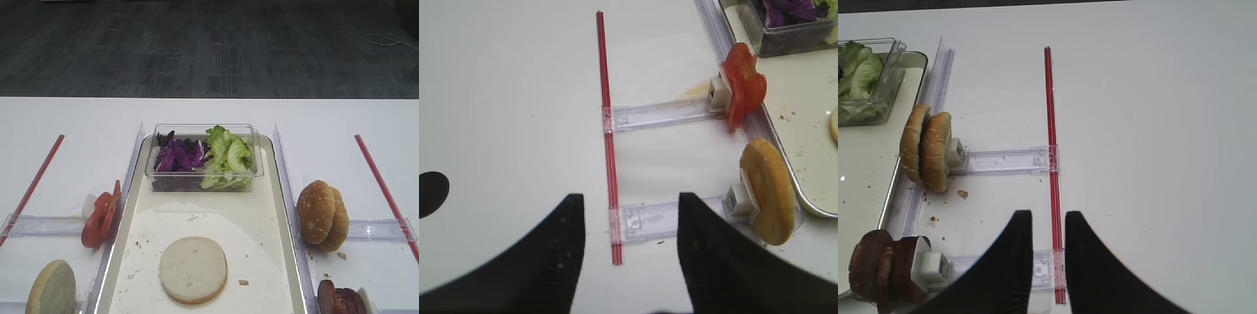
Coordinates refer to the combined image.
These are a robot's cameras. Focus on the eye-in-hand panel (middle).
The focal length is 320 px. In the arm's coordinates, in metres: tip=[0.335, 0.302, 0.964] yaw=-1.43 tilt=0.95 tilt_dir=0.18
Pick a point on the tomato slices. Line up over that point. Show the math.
Tomato slices: pixel (743, 90)
Going straight down, the gripper lands at: (642, 297)
Gap right in the image ≈ 0.122 m
Gap up in the image ≈ 0.202 m
Image right, in the arm's axes = (cos(yaw), sin(yaw)) = (cos(-1.43), sin(-1.43)) = (0.140, -0.990)
Image up, in the arm's axes = (-sin(yaw), cos(yaw)) = (0.990, 0.140)
Move = gap right × image right + gap up × image up = 0.122 × (0.140, -0.990) + 0.202 × (0.990, 0.140) = (0.217, -0.092) m
Target = tip + move = (0.335, 0.302) + (0.217, -0.092) = (0.552, 0.210) m
Length of the move = √(0.217² + (-0.092)²) = 0.236 m
Lined up before the move (within 0.02 m)? 0.236 ≥ 0.02, so no
